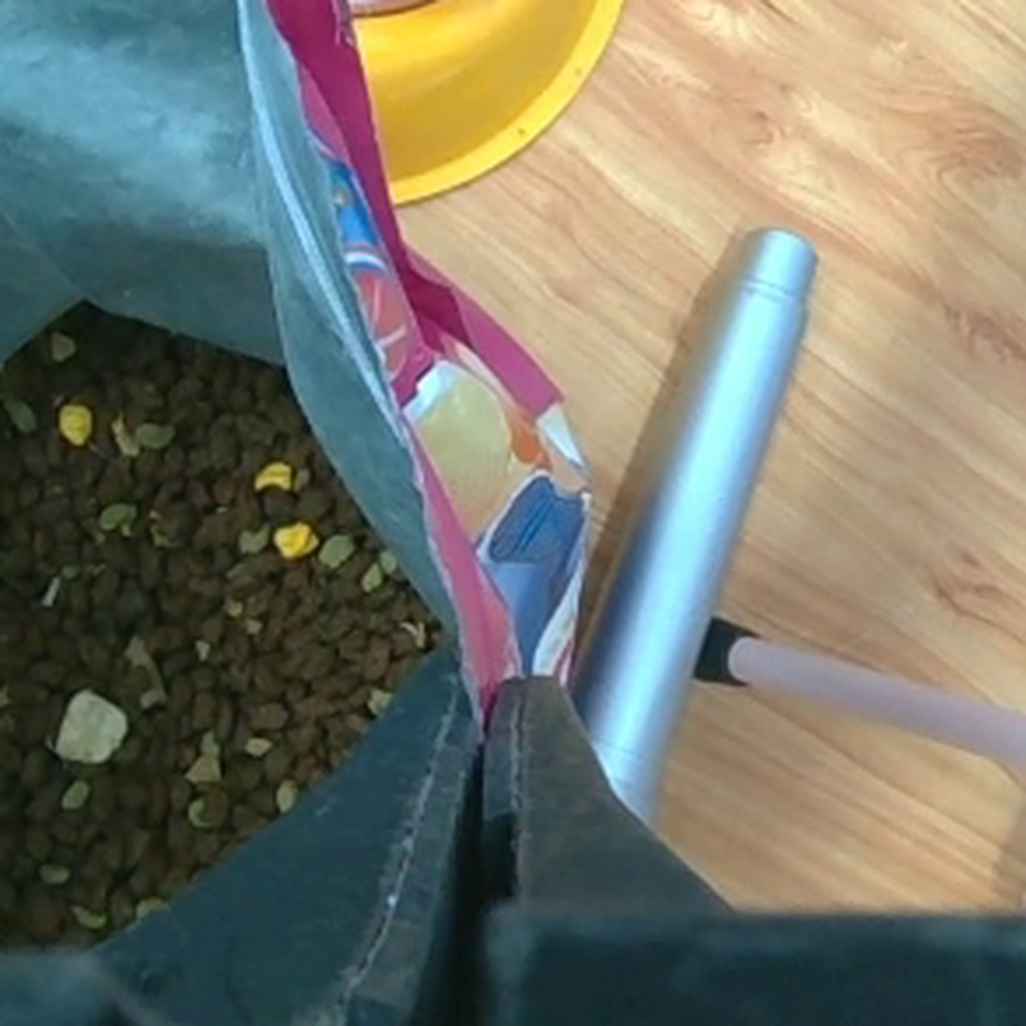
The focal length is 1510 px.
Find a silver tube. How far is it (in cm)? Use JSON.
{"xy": [698, 481], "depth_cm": 45.0}
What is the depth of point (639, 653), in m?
0.436
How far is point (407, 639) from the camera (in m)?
0.343
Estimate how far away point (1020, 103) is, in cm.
53.0
